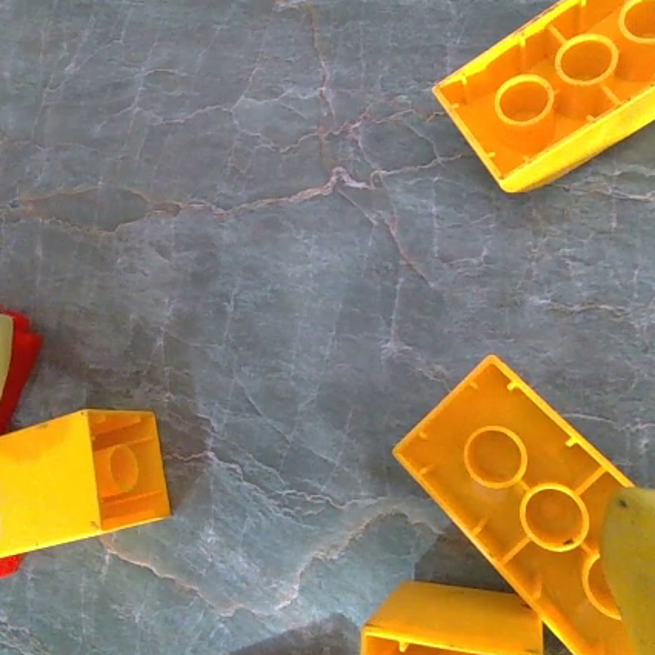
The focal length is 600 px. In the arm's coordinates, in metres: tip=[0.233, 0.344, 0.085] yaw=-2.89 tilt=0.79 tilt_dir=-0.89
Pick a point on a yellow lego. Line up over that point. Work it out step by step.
Yellow lego: pixel (431, 623)
Going straight down, the gripper lands at: (404, 489)
Error right in the picture ≈ 0.013 m
Error up in the picture ≈ -0.023 m
Picture right, in the arm's axes = (cos(yaw), sin(yaw)) = (cos(-2.89), sin(-2.89)) = (-0.969, -0.249)
Picture up, in the arm's axes = (-sin(yaw), cos(yaw)) = (0.249, -0.969)
Move = error right × picture right + error up × picture up = 0.013 × (-0.969, -0.249) + (-0.023) × (0.249, -0.969) = (-0.018, 0.019) m
Goal = tip + move = (0.233, 0.344) + (-0.018, 0.019) = (0.215, 0.363) m
Length of the move = √((-0.018)² + 0.019²) = 0.026 m
Lined up to begin with (within 0.02 m)? 0.026 ≥ 0.02, so no
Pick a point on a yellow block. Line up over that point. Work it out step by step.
Yellow block: pixel (71, 477)
Going straight down, the gripper lands at: (404, 489)
Error right in the picture ≈ -0.079 m
Error up in the picture ≈ 0.003 m
Picture right, in the arm's axes = (cos(yaw), sin(yaw)) = (cos(-2.89), sin(-2.89)) = (-0.969, -0.249)
Picture up, in the arm's axes = (-sin(yaw), cos(yaw)) = (0.249, -0.969)
Move = error right × picture right + error up × picture up = -0.079 × (-0.969, -0.249) + 0.003 × (0.249, -0.969) = (0.077, 0.017) m
Goal = tip + move = (0.233, 0.344) + (0.077, 0.017) = (0.310, 0.361) m
Length of the move = √(0.077² + 0.017²) = 0.079 m
Lined up to begin with (within 0.02 m)? 0.079 ≥ 0.02, so no
